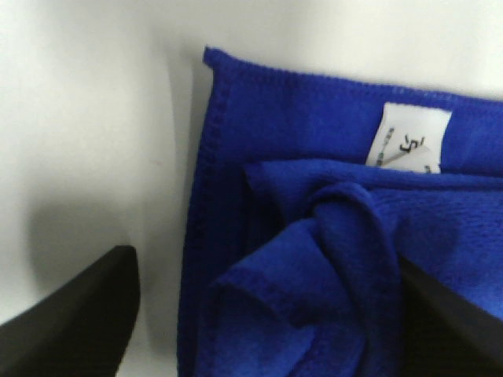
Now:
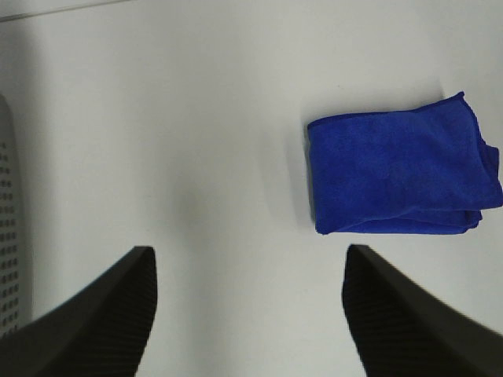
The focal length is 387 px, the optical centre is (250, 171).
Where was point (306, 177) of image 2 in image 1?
out of view
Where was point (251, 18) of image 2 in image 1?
out of view
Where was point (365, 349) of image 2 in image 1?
on the gripper
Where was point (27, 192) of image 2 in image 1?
out of view
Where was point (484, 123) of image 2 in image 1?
out of view
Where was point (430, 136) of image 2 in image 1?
out of view
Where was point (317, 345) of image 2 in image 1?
out of view
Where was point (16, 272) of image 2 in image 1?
out of view
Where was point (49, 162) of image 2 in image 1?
out of view
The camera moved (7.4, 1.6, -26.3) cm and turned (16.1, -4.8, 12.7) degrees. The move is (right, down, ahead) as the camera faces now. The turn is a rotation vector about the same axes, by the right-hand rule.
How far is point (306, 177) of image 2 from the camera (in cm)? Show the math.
Match in image 1: out of view, so can't triangulate
Depth ≈ 39.9 cm
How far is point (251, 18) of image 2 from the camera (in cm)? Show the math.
Match in image 1: out of view, so can't triangulate
Depth ≈ 40.8 cm
